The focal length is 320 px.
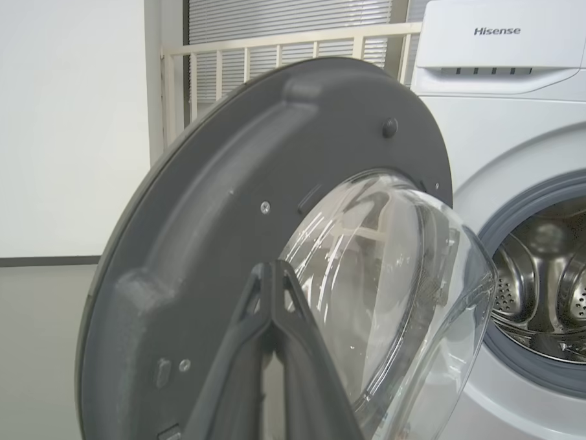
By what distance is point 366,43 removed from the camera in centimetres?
127.0

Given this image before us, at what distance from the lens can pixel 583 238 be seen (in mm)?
646

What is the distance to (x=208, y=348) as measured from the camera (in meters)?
0.159

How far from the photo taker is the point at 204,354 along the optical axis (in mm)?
157

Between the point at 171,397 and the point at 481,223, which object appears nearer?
the point at 171,397

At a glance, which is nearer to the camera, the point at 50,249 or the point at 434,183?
the point at 434,183

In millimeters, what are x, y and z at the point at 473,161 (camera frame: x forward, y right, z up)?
(426, 240, 77)

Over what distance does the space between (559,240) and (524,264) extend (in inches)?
3.34

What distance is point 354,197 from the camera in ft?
0.673

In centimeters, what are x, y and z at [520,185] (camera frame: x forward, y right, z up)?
(42.4, 30.1, 4.5)

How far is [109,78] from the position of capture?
3.576 ft

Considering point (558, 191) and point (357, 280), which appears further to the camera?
point (558, 191)

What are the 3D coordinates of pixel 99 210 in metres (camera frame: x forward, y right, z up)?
(1.164, -0.729, 0.033)

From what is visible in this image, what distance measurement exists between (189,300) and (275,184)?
2.94 inches

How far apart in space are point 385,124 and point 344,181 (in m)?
0.070

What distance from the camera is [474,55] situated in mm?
412

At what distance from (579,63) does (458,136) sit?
151 millimetres

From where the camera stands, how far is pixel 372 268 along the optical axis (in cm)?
20.3

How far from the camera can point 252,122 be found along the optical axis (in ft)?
0.585

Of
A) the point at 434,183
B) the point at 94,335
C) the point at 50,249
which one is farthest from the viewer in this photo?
the point at 50,249

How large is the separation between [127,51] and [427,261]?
1.284 m

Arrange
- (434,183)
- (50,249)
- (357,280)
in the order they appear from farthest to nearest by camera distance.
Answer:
(50,249) > (434,183) > (357,280)

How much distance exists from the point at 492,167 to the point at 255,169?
0.398 m
